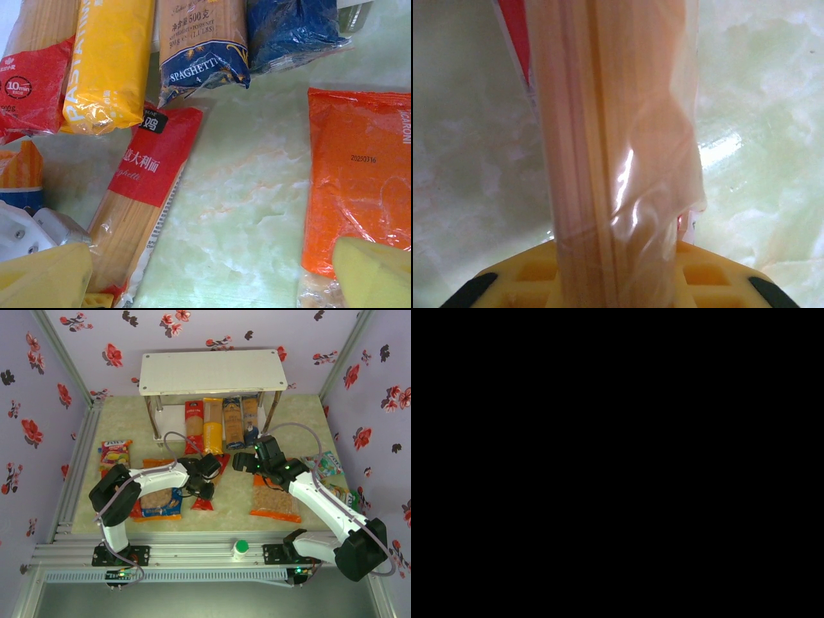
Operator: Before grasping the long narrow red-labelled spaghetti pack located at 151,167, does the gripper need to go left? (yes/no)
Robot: yes
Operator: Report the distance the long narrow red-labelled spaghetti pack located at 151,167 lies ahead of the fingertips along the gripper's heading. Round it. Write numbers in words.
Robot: sixteen centimetres
